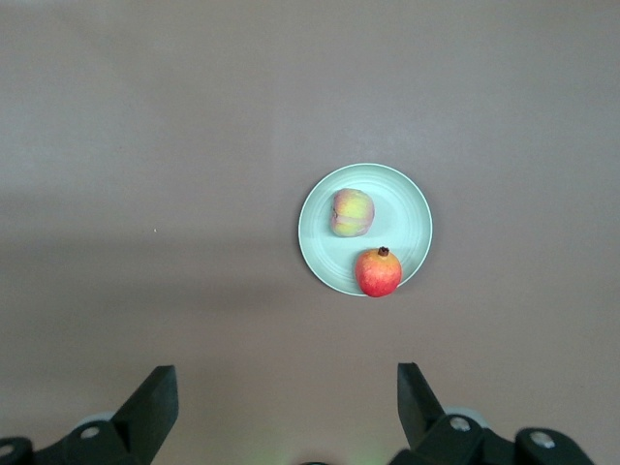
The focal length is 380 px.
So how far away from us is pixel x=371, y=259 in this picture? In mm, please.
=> That's 610 mm.
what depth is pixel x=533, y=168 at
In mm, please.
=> About 635 mm.
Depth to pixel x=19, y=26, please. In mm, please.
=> Around 613 mm.
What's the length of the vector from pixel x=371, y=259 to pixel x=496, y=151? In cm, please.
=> Approximately 28.2 cm.
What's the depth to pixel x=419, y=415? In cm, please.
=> The depth is 11.6 cm.
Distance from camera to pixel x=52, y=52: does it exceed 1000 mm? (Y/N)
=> N
